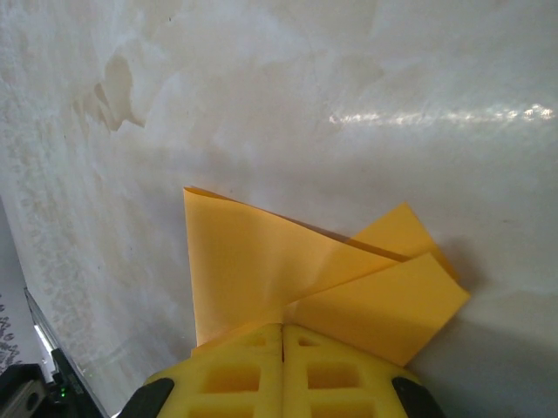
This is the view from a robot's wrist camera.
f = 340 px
<question>For this frame, decide whether the end effector is aligned with the paper at (256, 261) to within 0.8 cm. (Y/N)</question>
<answer>N</answer>
<question>How far to go forward till I'm level with the paper at (256, 261)?</question>
<answer>approximately 1.1 cm</answer>
